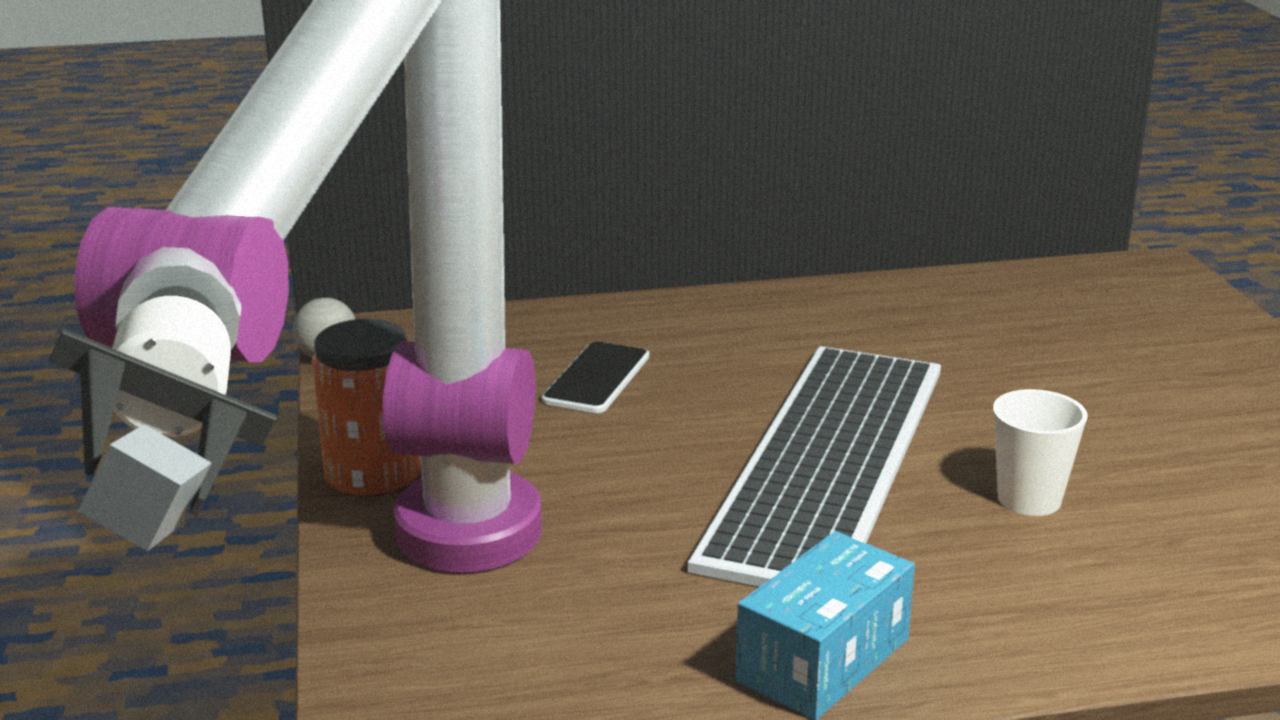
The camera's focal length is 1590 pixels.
The straight-line distance between the phone at (595, 377) and point (873, 333) is 0.32m.
The straight-line distance between the keyboard at (818, 464) and the cup at (1035, 453) is 0.20m.
The straight-line distance between point (341, 356) and the block at (144, 487) is 0.63m.
The straight-line distance between point (178, 366) and point (885, 467) is 0.76m.
The straight-line distance between point (222, 181) and point (511, 89) is 0.87m.
The keyboard at (818, 464) has a depth from the camera of 1.46m.
Seen from the camera, the phone at (595, 377) lies further off than the block at (144, 487) by about 0.89m.
